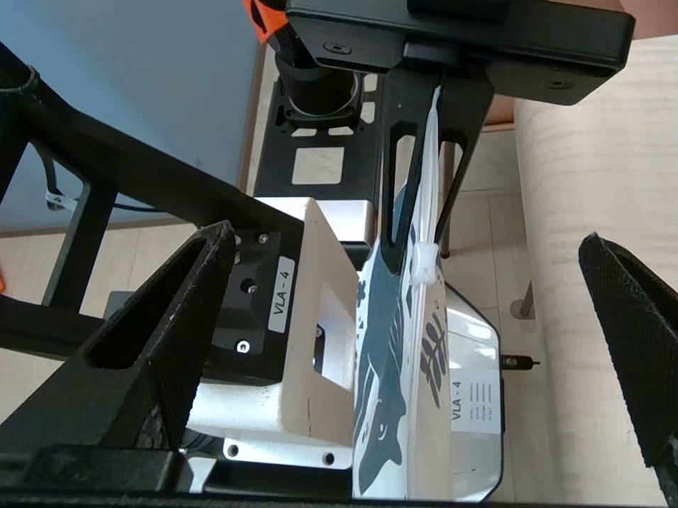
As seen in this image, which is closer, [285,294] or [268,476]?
[285,294]

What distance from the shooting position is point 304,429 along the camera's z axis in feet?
0.896

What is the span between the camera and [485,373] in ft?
2.496

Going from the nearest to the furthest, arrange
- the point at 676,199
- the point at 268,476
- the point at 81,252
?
the point at 81,252
the point at 676,199
the point at 268,476

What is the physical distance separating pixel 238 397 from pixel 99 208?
11.5cm

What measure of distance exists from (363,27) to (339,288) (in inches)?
9.08

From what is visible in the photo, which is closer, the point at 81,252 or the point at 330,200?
the point at 81,252

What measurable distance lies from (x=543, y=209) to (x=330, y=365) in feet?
0.809

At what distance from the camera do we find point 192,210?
0.805 feet

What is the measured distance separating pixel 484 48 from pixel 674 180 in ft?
0.759

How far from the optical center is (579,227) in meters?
0.299

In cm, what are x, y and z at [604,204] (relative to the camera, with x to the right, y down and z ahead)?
(18.2, -3.4, 30.1)

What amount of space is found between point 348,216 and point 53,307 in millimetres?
372

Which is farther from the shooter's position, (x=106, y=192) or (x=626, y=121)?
(x=626, y=121)

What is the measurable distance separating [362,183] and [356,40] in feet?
1.313

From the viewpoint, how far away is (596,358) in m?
0.260

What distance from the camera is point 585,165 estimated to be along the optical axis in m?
0.317

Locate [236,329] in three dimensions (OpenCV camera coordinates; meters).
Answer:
(-0.052, 0.039, 0.236)

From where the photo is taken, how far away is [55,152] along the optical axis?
199mm

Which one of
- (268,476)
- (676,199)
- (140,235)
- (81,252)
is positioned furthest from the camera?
(140,235)

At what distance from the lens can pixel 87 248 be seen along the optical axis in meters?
0.217

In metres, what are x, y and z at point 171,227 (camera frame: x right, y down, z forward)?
(-0.603, -0.096, 1.685)

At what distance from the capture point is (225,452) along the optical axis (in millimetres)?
477
